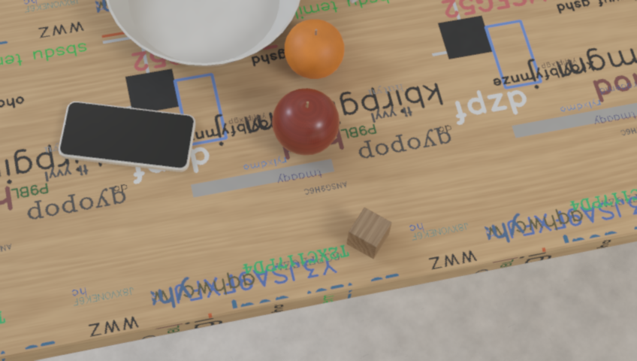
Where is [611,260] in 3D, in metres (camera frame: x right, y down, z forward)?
(0.530, 0.145, 2.586)

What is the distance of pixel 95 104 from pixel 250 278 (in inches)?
11.15

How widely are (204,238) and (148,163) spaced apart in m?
0.113

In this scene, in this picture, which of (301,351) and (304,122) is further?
(301,351)

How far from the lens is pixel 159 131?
1671 mm

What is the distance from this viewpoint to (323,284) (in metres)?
1.606

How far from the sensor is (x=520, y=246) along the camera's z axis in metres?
1.639

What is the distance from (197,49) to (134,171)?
0.177 meters

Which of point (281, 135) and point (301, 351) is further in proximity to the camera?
point (301, 351)

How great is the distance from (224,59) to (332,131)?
0.181 meters

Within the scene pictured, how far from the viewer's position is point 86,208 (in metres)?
1.632

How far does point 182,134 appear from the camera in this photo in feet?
5.480

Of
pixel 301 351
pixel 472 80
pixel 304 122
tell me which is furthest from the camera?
pixel 301 351

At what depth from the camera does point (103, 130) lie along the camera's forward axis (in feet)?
5.471

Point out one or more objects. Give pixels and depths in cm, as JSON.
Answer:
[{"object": "block", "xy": [369, 232], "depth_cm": 159.8}]

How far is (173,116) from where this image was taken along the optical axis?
1681mm

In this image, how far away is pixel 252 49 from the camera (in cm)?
171.5

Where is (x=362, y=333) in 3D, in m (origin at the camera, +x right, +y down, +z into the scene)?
(0.077, 0.268, 2.501)
